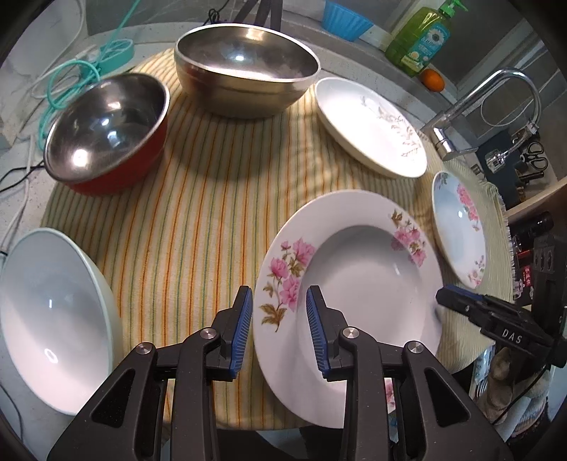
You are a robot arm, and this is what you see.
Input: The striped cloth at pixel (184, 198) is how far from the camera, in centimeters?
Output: around 16.1 cm
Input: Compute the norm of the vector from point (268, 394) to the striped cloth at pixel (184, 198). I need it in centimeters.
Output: around 16.7 cm
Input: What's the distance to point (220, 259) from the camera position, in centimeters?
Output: around 15.6 cm
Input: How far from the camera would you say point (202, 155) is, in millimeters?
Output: around 175 mm
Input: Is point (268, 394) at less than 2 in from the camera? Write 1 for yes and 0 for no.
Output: 0
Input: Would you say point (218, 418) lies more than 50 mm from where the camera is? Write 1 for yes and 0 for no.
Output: 1
